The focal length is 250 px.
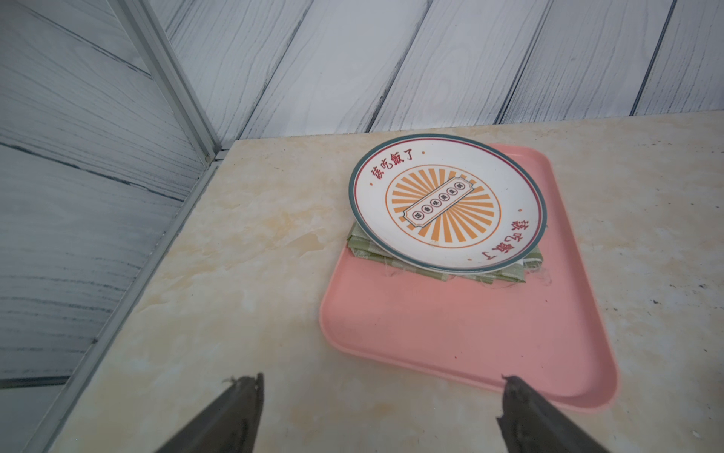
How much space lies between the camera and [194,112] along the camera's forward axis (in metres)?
0.411

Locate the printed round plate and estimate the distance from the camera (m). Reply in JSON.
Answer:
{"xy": [446, 204], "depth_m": 0.272}

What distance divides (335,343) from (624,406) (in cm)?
20.0

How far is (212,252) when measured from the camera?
267 millimetres

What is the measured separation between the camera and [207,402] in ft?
0.589

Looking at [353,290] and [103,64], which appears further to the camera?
[103,64]

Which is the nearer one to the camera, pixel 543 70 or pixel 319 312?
pixel 319 312

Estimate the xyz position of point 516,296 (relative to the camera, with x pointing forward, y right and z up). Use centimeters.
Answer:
(22.0, 12.7, -4.7)

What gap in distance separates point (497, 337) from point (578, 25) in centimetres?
42.8

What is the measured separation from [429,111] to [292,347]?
0.391m

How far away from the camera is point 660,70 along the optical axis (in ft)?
1.289

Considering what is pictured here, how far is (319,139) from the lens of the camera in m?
0.406

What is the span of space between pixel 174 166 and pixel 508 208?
1.547ft

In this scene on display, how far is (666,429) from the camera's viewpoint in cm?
16.0

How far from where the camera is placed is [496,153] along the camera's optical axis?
0.983 feet

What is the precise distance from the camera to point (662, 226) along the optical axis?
0.866 ft

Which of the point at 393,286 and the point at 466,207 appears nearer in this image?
the point at 393,286

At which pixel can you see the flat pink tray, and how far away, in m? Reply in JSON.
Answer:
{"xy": [451, 332], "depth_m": 0.202}

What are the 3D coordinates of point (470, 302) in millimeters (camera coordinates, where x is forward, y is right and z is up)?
(218, 85, -51)
